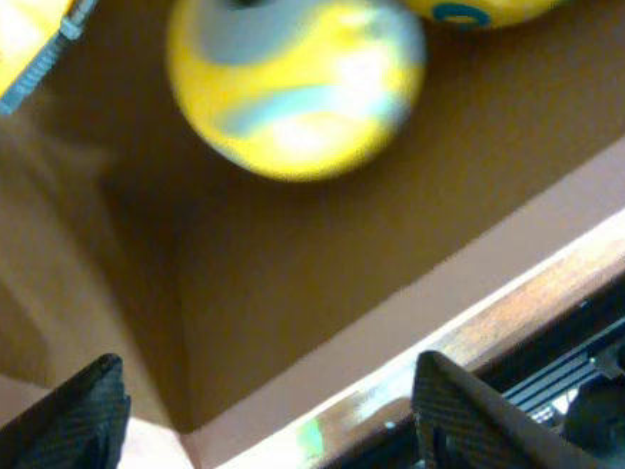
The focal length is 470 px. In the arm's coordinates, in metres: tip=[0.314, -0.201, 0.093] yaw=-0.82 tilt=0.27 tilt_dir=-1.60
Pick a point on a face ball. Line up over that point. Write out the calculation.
Face ball: at (296, 45)
Spot straight below the gripper: (222, 146)
Error right in the picture ≈ 0.013 m
Error up in the picture ≈ 0.054 m
Picture right, in the arm's axes = (cos(yaw), sin(yaw)) = (cos(-0.82), sin(-0.82)) = (0.682, -0.731)
Picture up, in the arm's axes = (-sin(yaw), cos(yaw)) = (0.731, 0.682)
Move = error right * picture right + error up * picture up = 0.013 * (0.682, -0.731) + 0.054 * (0.731, 0.682) = (0.048, 0.027) m
New position = tip + move = (0.314, -0.201) + (0.048, 0.027) = (0.362, -0.174) m
Distance to move = sqrt(0.048^2 + 0.027^2) = 0.055 m
Lined up already (within 0.02 m)? 0.055 >= 0.02, so no
